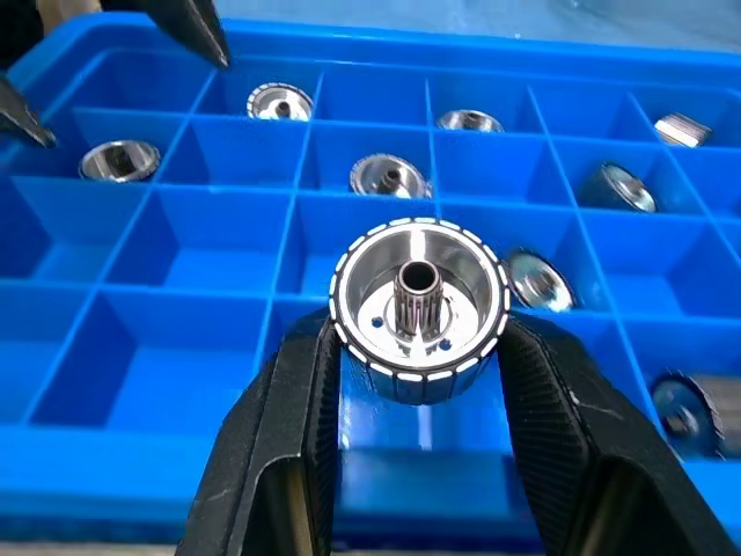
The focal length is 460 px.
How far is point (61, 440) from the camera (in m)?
0.096
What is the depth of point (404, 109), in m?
0.242
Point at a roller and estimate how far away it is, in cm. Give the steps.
Position in the image: (419, 309)
Edges: (345, 346), (503, 267)
Size in pixels = √((503 − 345)² + (346 − 267)²) = 177 px
Real size ≈ 3.6 cm
Depth = focal length × real size / size in pixels = 460 × 3.6 / 177 = 9.4 cm
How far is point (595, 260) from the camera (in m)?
0.163
